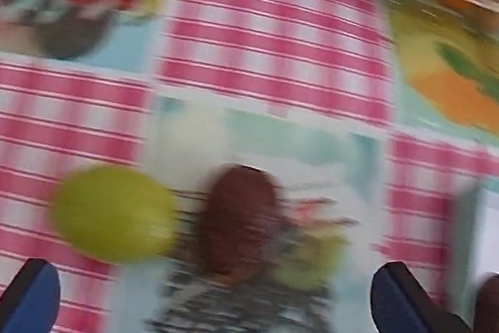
If you're looking at the green fruit seen at [114, 221] in the image and want to look at the dark avocado seen at [237, 230] next, which way do you shift your gaze, right or left? Answer: right
To separate the green fruit seen at [114, 221] from the dark avocado seen at [237, 230] by inserting the gripper between them, on which side of the dark avocado seen at [237, 230] does it enter in the image, left or right? Answer: left
